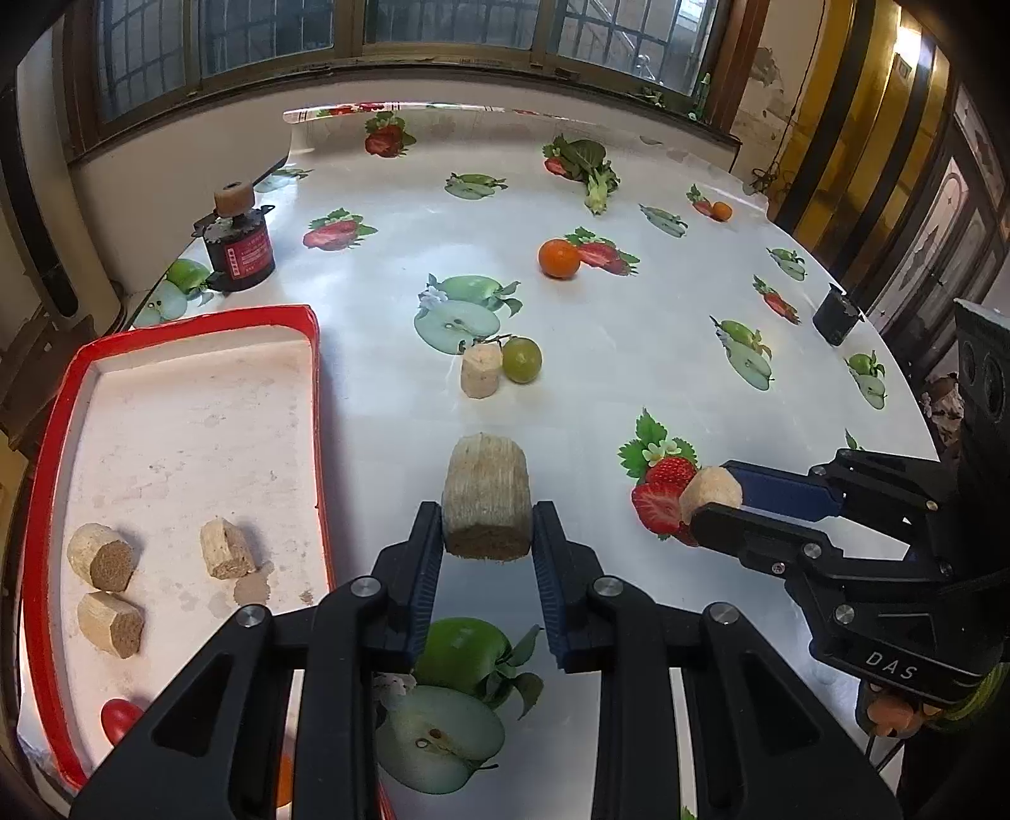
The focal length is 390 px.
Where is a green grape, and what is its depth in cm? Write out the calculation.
Position in the image: (522, 359)
Edge pixels: (522, 337), (522, 384)
Size in pixels = 384 - 337 = 47 px
Actual size: about 3.0 cm
Distance = focal length * actual size / size in pixels = 390 * 3.0 / 47 = 24.9 cm
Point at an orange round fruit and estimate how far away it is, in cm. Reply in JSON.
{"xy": [559, 258], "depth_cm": 30.4}
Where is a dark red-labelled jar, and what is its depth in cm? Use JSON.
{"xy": [242, 250], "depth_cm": 25.1}
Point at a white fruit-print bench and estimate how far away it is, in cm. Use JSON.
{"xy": [631, 378], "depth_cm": 26.4}
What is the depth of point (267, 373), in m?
0.223
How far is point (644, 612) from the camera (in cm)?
6.8
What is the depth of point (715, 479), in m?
0.131
